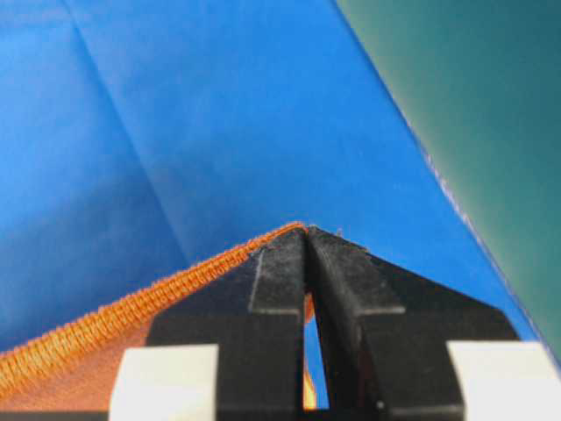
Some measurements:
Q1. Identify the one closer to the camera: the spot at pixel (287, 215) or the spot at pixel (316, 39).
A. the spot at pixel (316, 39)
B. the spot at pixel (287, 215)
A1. B. the spot at pixel (287, 215)

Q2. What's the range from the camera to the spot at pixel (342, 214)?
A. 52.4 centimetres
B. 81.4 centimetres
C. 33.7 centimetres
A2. C. 33.7 centimetres

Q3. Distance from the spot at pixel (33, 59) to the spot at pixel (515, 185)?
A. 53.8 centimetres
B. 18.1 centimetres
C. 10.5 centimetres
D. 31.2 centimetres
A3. D. 31.2 centimetres

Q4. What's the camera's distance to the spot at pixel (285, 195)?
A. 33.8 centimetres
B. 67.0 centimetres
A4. A. 33.8 centimetres

